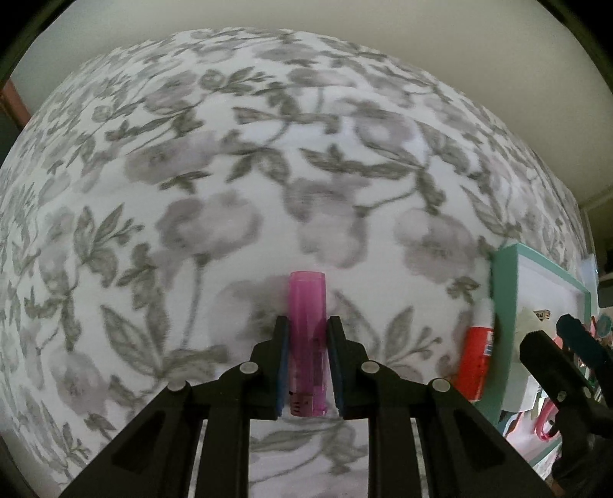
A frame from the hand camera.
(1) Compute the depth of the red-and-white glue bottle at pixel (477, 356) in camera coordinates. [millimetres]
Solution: 118 millimetres
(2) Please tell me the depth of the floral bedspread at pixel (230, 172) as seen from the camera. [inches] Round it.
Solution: 6 inches
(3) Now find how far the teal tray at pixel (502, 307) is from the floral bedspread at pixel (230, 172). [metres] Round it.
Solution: 0.22 metres
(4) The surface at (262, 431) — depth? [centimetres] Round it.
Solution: 11 centimetres
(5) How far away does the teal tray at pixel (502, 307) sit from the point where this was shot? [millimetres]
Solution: 131 millimetres
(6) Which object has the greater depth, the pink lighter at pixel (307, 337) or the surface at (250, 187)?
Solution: the surface at (250, 187)
